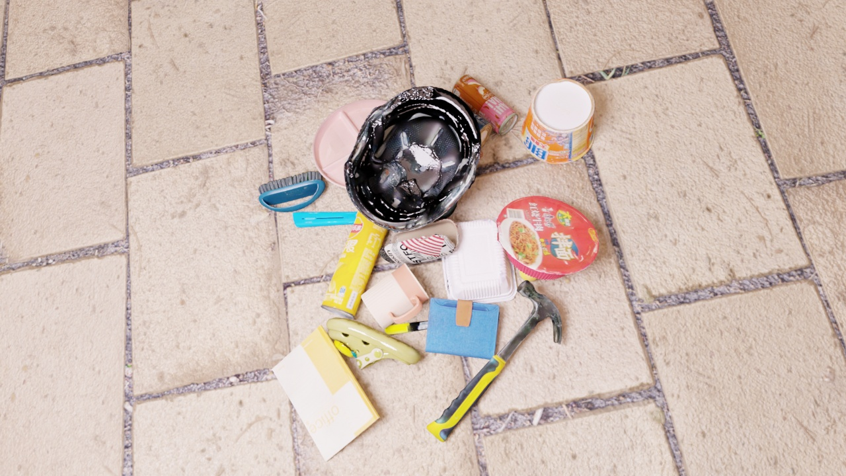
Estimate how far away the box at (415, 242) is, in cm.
117.3
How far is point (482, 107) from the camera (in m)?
1.249
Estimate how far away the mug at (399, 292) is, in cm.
114.5
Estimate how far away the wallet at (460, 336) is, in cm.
113.8
